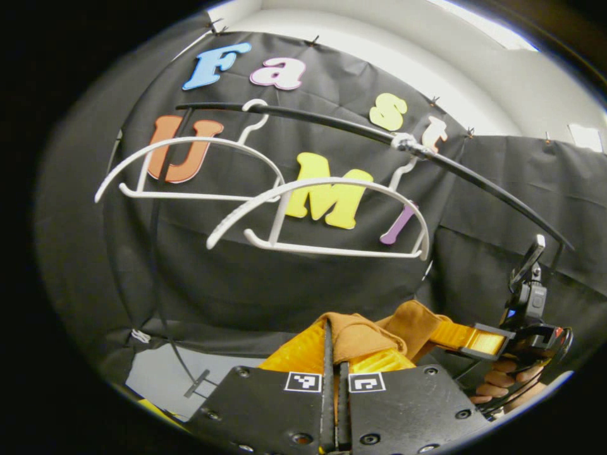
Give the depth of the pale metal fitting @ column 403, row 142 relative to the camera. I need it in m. Close to 0.200 m.
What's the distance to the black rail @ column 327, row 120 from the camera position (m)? Somewhere near 0.227 m.
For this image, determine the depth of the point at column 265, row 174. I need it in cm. Maybe 66.7 cm.
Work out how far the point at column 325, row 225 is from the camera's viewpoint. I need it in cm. Estimated at 75.9 cm.
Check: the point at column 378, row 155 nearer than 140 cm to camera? Yes.
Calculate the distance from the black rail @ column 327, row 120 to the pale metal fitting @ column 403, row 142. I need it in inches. They're about 4.1 in apart.
